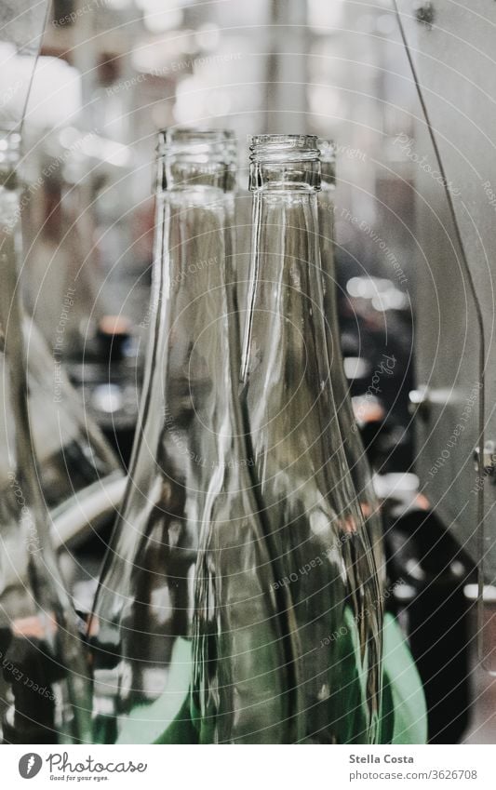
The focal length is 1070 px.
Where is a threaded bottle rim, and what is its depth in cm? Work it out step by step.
Location: (283, 148)
Edge pixels: (249, 149), (317, 147)
Span in pixels = sqrt((317 - 249)^2 + (149 - 147)^2) = 68 px
Physical span ≈ 2.6 cm
Distance from the camera = focal length * physical span / span in pixels = 1070 * 2.6 / 68 = 40.9 cm
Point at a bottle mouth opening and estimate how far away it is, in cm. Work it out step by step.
Location: (194, 140)
Edge pixels: (158, 141), (235, 140)
Span in pixels = sqrt((235 - 158)^2 + (141 - 140)^2) = 77 px
Physical span ≈ 2.9 cm
Distance from the camera = focal length * physical span / span in pixels = 1070 * 2.9 / 77 = 40.3 cm
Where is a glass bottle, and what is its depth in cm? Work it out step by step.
Location: (188, 502)
Edge pixels: (188, 739), (193, 134)
Span in pixels = sqrt((193 - 188)^2 + (739 - 134)^2) = 605 px
Physical span ≈ 23.6 cm
Distance from the camera = focal length * physical span / span in pixels = 1070 * 23.6 / 605 = 41.7 cm
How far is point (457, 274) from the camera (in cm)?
43.2
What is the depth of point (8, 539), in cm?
42.6
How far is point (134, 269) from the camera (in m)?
0.424
